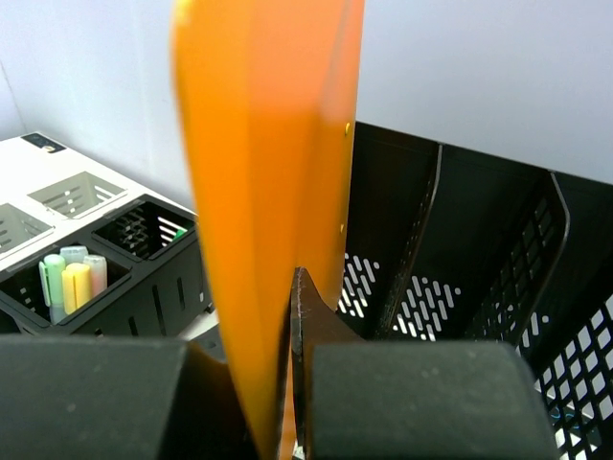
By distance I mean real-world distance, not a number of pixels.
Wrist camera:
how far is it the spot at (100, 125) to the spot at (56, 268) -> roughly 46.0 centimeters
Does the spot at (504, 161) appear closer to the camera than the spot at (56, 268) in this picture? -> yep
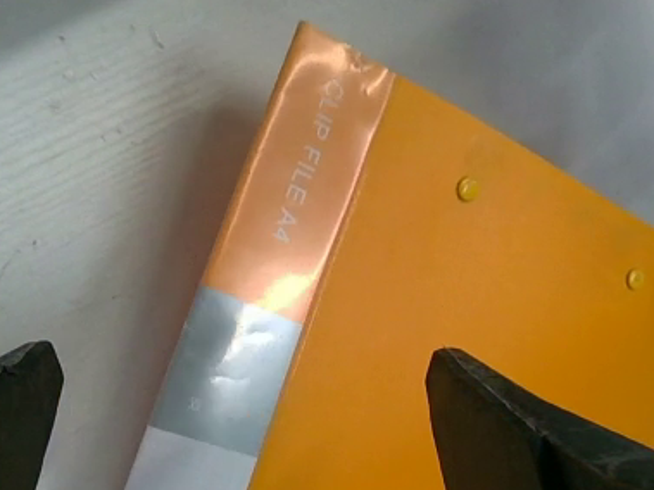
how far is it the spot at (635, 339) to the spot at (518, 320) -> roughly 6.3 centimeters
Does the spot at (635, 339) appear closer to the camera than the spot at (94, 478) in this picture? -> nope
